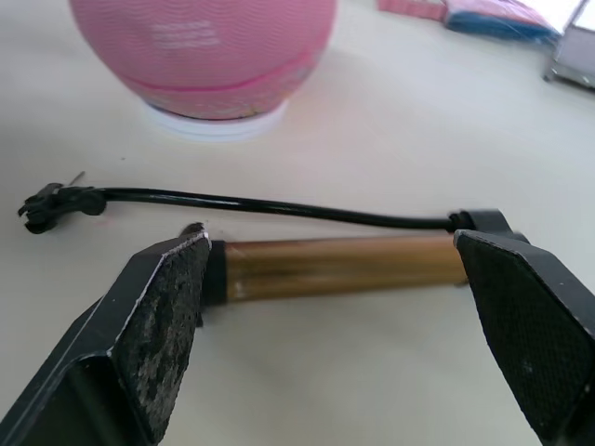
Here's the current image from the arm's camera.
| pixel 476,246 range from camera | 9.0 centimetres |
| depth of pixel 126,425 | 6.0 centimetres |
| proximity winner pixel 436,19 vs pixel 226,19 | pixel 226,19 |
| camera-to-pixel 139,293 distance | 6.4 centimetres |
